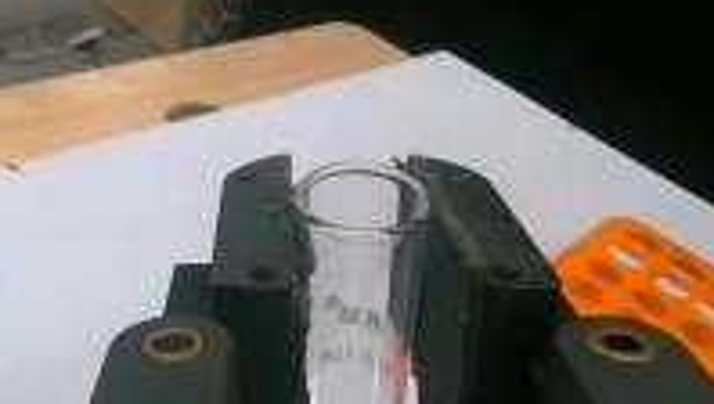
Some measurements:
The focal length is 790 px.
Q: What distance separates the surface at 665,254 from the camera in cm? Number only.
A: 39.9
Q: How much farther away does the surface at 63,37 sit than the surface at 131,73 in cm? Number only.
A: 139.3
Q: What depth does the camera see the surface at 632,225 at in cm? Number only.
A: 41.4
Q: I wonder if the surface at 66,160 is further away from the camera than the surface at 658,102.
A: No.
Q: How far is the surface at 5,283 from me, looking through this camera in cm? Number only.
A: 31.9
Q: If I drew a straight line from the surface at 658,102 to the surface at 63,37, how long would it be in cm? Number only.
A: 142.1
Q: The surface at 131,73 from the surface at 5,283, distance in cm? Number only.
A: 25.2
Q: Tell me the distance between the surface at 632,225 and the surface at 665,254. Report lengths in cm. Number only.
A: 2.3
